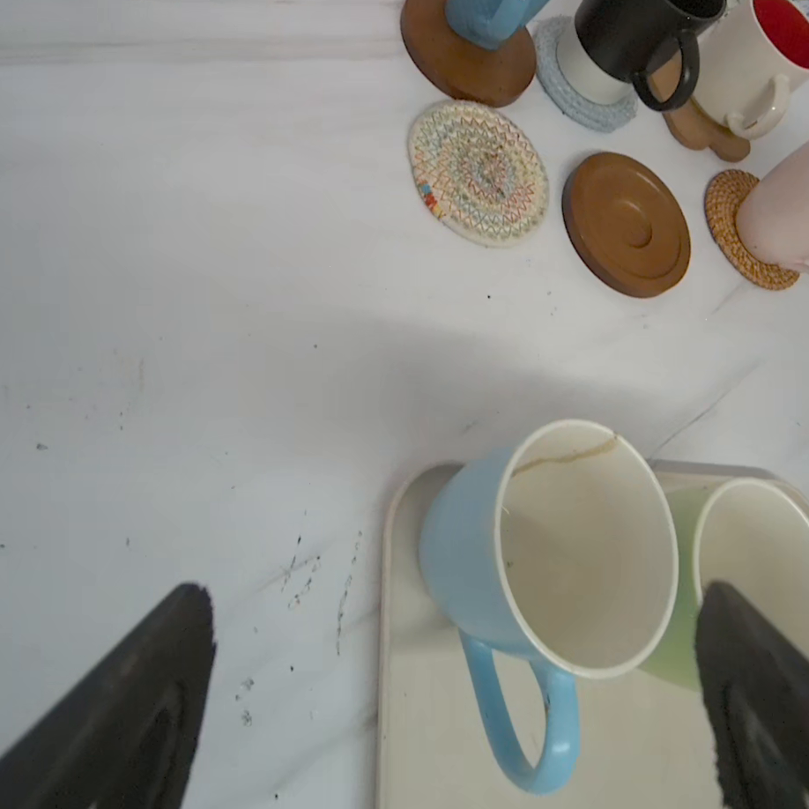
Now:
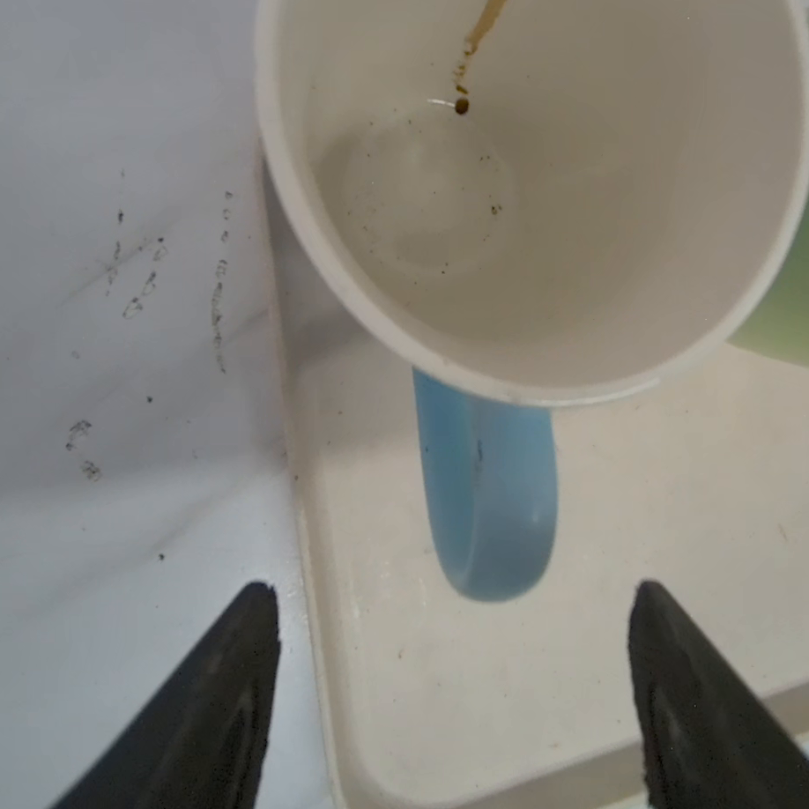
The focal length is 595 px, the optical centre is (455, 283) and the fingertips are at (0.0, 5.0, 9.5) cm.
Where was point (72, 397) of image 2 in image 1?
[247, 660]
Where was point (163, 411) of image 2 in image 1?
[297, 679]
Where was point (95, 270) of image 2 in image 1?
[278, 573]
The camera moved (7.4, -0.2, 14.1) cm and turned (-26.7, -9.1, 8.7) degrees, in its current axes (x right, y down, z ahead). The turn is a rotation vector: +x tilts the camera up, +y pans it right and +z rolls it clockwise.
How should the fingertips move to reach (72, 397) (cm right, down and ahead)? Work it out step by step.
Same point in image 1: (247, 660)
Lens distortion: small
Corrected for the turn = (247, 660) rotated by (26.7, 9.1, -8.7) degrees = (402, 351)
Shift in x = 402 - 72 = 330 px
Pixels from centre = 402 - 455 = -53 px
Depth = (focal length · move right - pixels from centre · move ahead) / shift = (595 · 7.4 - (-53) · 14.1) / 330 = (4403 - (-747.3)) / 330 = 5150.3 / 330 = 15.6 cm
Right of the camera ≈ -10.1 cm
Down from the camera ≈ 2.8 cm
Offset = (right, down, depth) - fingertips = (-10.1, 2.8, 15.6) - (0.0, 5.0, 9.5) = (-10.1, -2.2, 6.1) cm
Between the fingers? no
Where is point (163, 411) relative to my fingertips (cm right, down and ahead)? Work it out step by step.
Same point in image 1: (297, 679)
Lens distortion: small
Corrected for the turn = (297, 679) rotated by (26.7, 9.1, -8.7) degrees = (445, 360)
Shift in x = 445 - 163 = 282 px
Pixels from centre = 445 - 455 = -10 px
Depth = (focal length · move right - pixels from centre · move ahead) / shift = (595 · 7.4 - (-10) · 14.1) / 282 = (4403 - (-141)) / 282 = 4544 / 282 = 16.1 cm
Right of the camera ≈ -7.9 cm
Down from the camera ≈ 3.3 cm
Offset = (right, down, depth) - fingertips = (-7.9, 3.3, 16.1) - (0.0, 5.0, 9.5) = (-7.9, -1.7, 6.6) cm
Between the fingers? no
